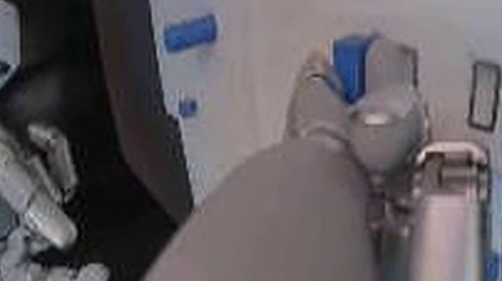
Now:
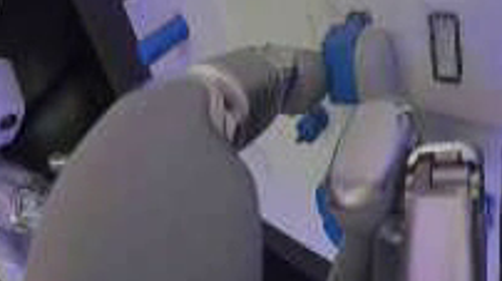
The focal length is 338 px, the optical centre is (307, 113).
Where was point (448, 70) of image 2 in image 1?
[483, 119]
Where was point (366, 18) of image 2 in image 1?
[412, 55]
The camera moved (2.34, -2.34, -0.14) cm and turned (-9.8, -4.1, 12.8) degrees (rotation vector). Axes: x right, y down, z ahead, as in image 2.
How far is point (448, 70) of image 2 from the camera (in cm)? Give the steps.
Match in image 1: (483, 119)
Lens distortion: too large to triangulate
Depth: about 12.2 cm
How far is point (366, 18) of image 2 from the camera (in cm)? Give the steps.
Match in image 1: (412, 55)
Lens distortion: too large to triangulate
Depth: about 13.4 cm
